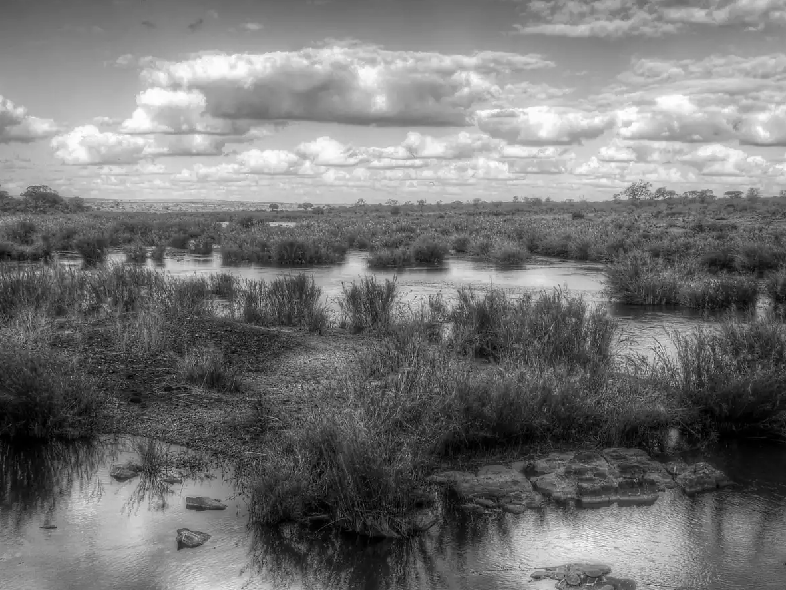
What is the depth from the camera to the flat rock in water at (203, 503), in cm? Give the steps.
Opposite edges: (185, 504), (226, 504)
Actual span across the view ≈ 34.3 cm
Apparent span = 226 - 185 = 41 px
Focal length ≈ 730 px
Depth = focal length * actual span / apparent span = 730 * 34.3 / 41 = 610.7 cm
